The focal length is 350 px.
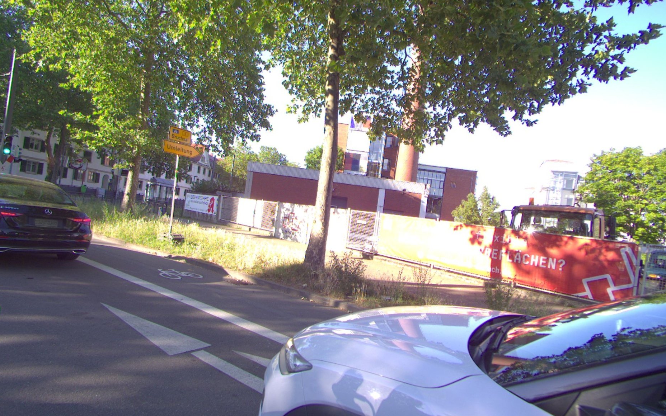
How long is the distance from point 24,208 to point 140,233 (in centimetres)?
565

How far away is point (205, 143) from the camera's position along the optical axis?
64.9ft

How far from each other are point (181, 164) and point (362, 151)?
29.2 metres

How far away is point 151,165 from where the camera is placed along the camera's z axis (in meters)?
55.0

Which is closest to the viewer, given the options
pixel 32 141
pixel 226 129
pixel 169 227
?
pixel 169 227

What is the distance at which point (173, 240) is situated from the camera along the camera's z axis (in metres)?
10.5

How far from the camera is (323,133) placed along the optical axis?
311 inches

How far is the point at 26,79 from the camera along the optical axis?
87.1ft

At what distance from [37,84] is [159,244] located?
26.5 meters

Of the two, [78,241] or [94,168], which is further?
[94,168]

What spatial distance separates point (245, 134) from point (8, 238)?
1560cm

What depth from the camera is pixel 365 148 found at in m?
54.4

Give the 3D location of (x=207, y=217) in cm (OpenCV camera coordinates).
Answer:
(-870, 66, 2451)

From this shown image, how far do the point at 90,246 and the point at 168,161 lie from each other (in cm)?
5473

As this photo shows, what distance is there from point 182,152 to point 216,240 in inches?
117

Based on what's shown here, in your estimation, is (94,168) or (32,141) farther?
(94,168)

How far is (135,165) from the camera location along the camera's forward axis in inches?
616

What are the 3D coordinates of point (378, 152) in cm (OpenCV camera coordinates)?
(805, -949, 6305)

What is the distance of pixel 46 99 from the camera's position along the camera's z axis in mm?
27198

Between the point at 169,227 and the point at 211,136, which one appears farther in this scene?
the point at 211,136

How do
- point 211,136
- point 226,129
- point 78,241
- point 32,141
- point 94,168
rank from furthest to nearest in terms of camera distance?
point 94,168 > point 32,141 > point 211,136 > point 226,129 > point 78,241

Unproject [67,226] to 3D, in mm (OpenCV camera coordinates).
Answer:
(-4475, 295, 5952)

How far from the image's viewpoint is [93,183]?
56273 mm
